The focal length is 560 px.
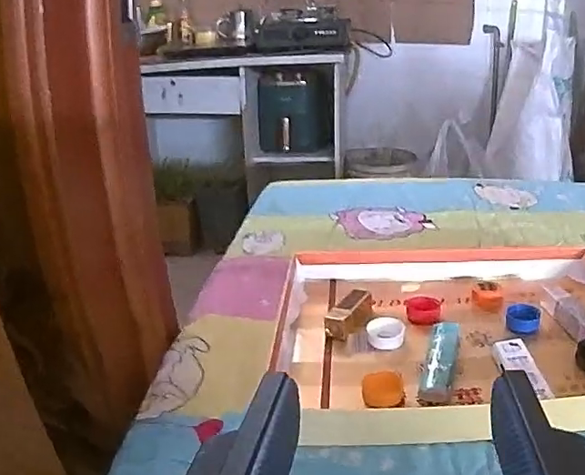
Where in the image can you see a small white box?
(518,361)

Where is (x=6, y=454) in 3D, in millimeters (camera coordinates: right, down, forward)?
(-162, 115, 262)

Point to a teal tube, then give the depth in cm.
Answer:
(440, 357), 40.4 cm

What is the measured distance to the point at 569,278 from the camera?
0.510 m

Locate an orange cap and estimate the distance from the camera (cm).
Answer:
[383, 389], 38.2 cm

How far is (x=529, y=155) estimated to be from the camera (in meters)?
1.581

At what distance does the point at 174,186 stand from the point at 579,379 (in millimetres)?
1987

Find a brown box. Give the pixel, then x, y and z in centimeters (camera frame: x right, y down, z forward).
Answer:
(349, 316), at (4.6, 6.5, 45.5)

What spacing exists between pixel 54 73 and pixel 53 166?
0.057 meters

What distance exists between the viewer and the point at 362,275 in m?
0.547

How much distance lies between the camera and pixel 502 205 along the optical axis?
0.725 metres

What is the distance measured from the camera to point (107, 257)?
1.276 ft

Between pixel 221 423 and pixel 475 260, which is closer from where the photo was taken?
pixel 221 423

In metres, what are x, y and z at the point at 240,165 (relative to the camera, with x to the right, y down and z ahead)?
(-0.212, -0.287, 2.232)

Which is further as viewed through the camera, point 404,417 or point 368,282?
point 368,282

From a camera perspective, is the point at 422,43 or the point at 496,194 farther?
the point at 422,43

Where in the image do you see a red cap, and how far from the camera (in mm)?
(424, 308), 481 mm

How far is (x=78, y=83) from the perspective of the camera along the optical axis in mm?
339

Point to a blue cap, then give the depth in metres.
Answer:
[522,318], 0.452 metres

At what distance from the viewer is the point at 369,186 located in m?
0.828

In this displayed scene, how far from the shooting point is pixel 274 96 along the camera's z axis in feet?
6.482

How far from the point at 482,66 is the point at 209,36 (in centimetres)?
116.2

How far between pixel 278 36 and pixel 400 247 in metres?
1.368
